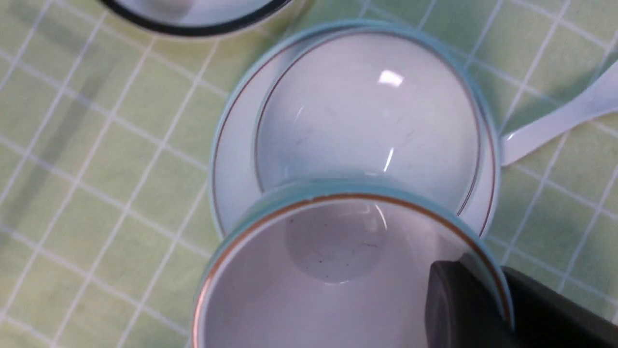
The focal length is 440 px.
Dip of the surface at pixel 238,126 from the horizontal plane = 25°
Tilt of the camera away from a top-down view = 3°
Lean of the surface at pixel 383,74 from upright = 78°
